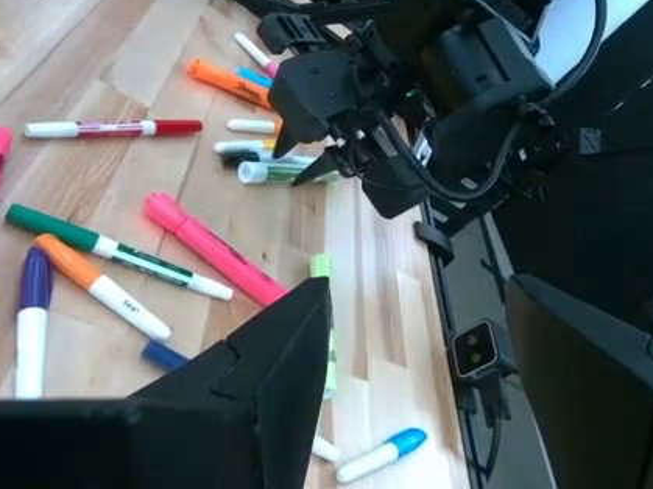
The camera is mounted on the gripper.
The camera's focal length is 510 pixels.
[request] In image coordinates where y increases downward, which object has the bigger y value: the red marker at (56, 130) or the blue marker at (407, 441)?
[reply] the blue marker
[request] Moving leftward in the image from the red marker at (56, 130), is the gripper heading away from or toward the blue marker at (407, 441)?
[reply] away from
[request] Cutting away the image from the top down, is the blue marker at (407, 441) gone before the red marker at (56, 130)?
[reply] no
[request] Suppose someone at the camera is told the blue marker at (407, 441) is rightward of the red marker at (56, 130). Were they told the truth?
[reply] yes
